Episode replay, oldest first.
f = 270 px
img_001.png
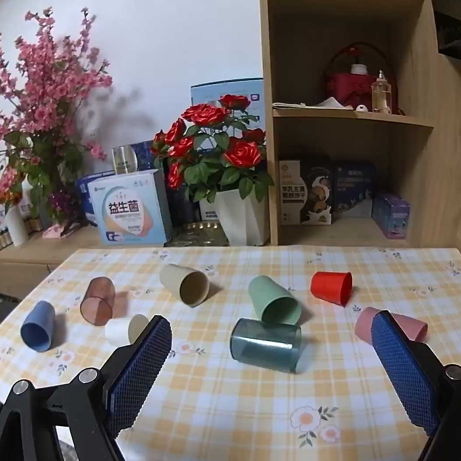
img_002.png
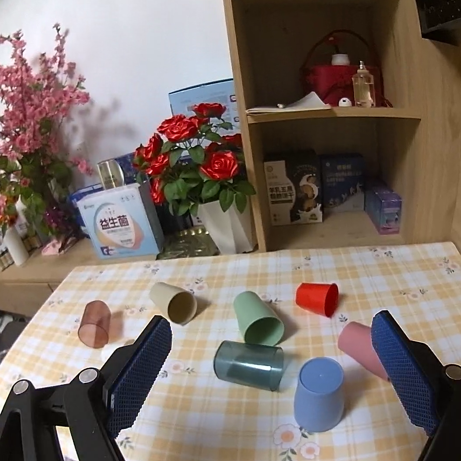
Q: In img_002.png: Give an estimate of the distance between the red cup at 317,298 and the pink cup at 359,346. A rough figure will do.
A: It's about 5 in.
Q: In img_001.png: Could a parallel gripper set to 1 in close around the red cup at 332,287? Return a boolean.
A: False
